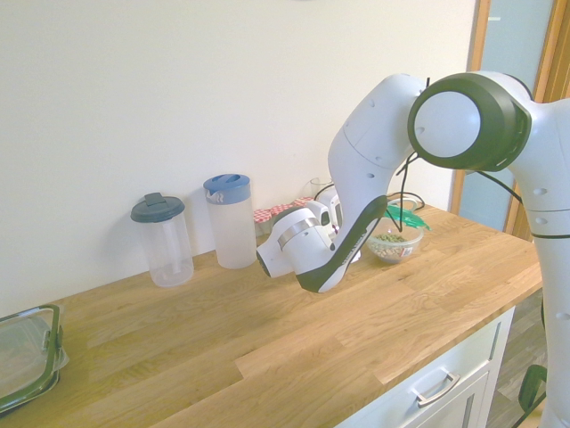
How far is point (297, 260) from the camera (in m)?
0.677
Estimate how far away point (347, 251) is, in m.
0.599
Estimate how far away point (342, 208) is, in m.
0.564
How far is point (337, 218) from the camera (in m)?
0.825
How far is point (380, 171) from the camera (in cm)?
51.4
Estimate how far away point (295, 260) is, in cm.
68.3
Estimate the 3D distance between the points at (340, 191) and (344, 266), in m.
0.163
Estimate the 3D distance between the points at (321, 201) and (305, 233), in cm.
15.7
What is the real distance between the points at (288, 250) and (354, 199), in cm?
20.6
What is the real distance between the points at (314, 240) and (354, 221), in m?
0.133
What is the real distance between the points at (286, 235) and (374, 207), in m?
0.207
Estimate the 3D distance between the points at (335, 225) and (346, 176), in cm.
30.7
